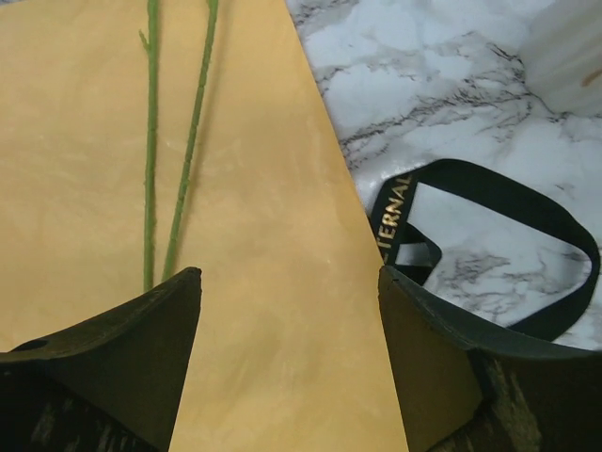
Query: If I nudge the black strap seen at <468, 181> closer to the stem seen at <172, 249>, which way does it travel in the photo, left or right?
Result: left
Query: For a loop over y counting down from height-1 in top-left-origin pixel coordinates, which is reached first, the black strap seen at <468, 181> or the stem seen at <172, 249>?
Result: the stem
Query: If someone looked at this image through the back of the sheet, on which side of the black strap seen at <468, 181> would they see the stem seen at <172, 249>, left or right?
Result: right
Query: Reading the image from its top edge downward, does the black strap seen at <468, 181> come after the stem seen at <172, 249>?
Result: no
